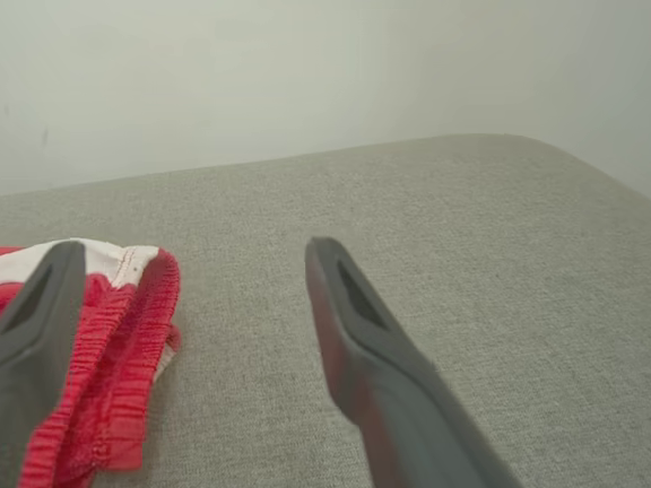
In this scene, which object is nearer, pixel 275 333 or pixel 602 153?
pixel 275 333

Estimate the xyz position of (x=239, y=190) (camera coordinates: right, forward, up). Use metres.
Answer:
(-0.065, 0.418, 0.041)

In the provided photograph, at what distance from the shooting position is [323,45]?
61.2cm

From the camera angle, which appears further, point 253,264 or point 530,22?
point 530,22

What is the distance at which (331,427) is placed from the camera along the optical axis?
230 mm

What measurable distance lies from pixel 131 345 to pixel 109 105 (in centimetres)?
43.7

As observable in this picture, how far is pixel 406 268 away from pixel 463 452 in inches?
10.08

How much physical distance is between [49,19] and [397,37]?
372mm

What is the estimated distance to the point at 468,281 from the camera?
319 millimetres

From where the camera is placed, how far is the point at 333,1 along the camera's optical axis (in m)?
0.594

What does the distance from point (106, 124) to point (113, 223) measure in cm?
26.9

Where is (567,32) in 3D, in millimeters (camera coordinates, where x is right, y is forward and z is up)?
(266, 673, 237)

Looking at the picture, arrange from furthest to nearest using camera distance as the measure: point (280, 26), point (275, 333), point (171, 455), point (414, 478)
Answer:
point (280, 26)
point (275, 333)
point (171, 455)
point (414, 478)

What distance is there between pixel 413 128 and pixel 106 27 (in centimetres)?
36.4

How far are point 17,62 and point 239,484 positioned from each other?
0.522 meters

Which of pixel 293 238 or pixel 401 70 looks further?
pixel 401 70

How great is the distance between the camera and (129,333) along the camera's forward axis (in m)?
0.227

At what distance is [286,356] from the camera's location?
10.30 inches

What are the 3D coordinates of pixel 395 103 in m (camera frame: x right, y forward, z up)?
(0.078, 0.663, 0.162)

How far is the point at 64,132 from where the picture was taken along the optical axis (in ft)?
1.900

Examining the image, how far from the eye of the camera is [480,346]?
0.276m

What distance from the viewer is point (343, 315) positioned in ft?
0.304

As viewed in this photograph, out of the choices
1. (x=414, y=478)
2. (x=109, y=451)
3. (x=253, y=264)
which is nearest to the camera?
(x=414, y=478)
